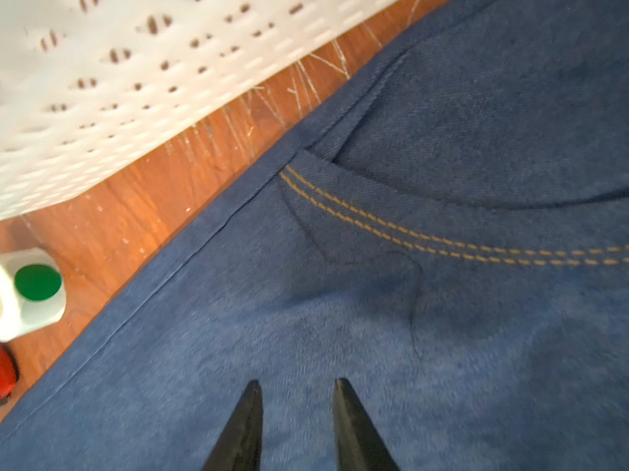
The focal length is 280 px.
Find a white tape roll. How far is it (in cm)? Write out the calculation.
Location: (18, 292)
Endpoints: (7, 253), (28, 332)
Size in the image = sqrt((28 - 7)^2 + (332 - 253)^2) = 82 px
Real size: about 5.0 cm
Depth = focal length * real size / size in the image = 280 * 5.0 / 82 = 17.1 cm
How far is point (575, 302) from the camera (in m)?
0.09
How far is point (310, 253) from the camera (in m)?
0.12
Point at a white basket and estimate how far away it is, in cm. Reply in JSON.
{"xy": [62, 85], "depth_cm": 7.1}
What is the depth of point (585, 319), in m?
0.09
